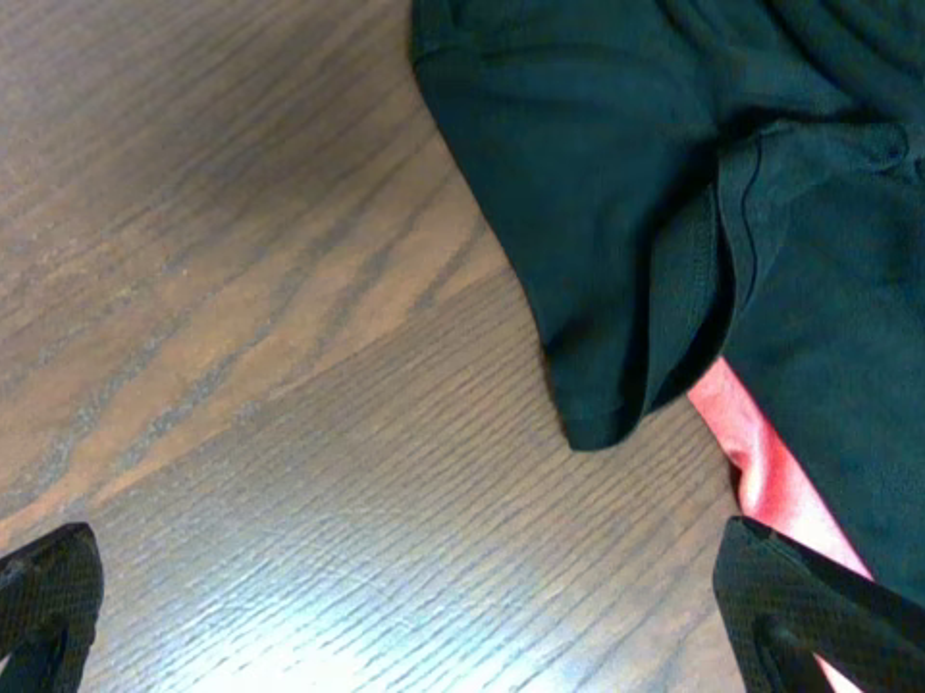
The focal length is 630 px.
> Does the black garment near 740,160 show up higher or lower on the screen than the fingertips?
higher
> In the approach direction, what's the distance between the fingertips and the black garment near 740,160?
17.2 cm
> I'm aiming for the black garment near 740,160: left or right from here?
right
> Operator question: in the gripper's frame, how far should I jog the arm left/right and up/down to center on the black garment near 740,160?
12.7 cm right / 3.7 cm up
